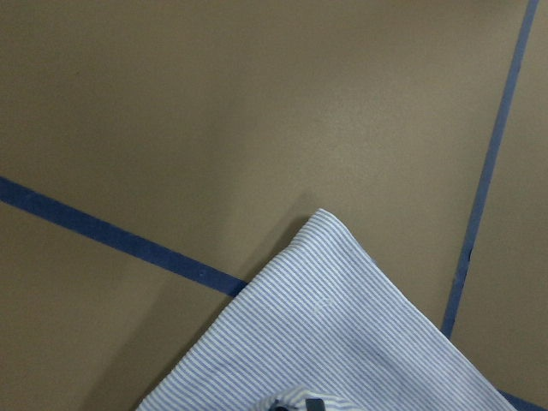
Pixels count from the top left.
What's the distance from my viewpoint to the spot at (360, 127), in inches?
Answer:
About 9.9 inches.
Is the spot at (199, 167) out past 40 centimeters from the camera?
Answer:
No
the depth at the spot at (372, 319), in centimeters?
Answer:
Looks like 22.4 centimeters.
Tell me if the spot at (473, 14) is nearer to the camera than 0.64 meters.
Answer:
Yes
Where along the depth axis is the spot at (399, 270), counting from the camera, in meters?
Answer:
I'd say 0.251 meters.
